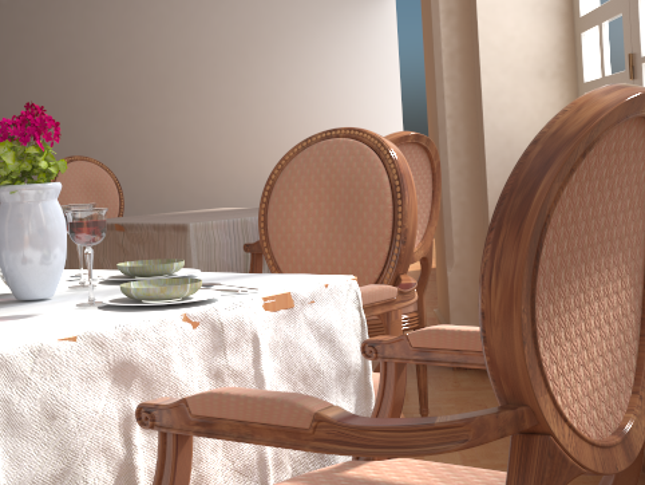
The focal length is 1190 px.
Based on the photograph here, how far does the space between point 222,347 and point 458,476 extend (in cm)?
36

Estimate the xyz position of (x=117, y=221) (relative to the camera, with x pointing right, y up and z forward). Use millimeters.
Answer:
(-730, 72, 4182)

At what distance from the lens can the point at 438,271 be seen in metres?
5.20

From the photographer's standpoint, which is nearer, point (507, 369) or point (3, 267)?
point (507, 369)

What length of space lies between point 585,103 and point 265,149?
17974 mm

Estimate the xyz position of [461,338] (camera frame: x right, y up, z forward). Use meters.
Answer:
(0.19, -0.13, 1.67)

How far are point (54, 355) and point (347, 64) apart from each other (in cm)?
1785

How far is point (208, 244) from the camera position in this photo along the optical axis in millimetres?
3853

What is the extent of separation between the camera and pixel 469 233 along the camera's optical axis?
15.5ft

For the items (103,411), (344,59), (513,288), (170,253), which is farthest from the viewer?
(344,59)

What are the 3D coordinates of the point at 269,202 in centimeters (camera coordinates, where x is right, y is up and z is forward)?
(-12, 9, 264)

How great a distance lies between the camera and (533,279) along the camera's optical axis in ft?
3.85

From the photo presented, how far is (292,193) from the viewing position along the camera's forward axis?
2.60 metres

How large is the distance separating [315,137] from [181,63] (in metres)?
16.7

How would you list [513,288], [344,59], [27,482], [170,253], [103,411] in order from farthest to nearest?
[344,59]
[170,253]
[103,411]
[27,482]
[513,288]

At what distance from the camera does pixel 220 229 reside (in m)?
3.89

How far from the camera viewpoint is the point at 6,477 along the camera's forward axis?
4.35 feet

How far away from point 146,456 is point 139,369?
113 mm

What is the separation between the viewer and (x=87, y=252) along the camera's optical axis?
5.41ft

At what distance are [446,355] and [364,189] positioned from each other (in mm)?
856

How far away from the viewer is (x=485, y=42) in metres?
4.48

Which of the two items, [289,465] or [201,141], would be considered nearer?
[289,465]

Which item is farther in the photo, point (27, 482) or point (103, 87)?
point (103, 87)
